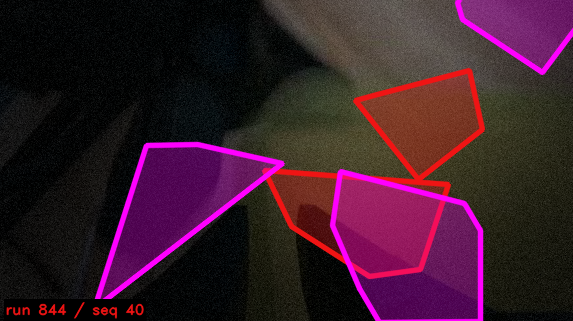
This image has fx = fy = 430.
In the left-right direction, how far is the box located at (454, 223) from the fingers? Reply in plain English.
About 12.6 centimetres to the right.
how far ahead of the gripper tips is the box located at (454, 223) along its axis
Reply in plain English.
About 14.6 centimetres, forward only.
